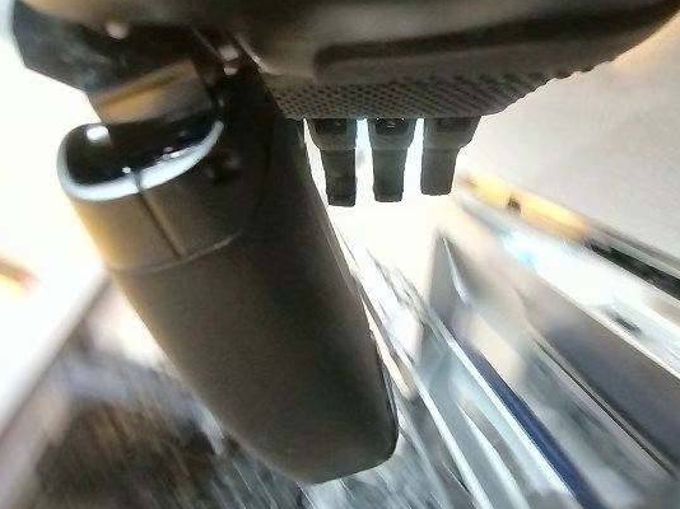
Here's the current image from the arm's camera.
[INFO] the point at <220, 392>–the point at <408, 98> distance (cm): 6.3
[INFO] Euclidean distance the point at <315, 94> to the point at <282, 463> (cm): 7.7
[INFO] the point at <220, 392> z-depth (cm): 7.0
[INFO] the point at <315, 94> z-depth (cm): 6.9
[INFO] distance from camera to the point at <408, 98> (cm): 7.0
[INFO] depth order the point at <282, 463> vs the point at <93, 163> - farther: point at <282, 463>
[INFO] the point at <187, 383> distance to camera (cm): 7.1
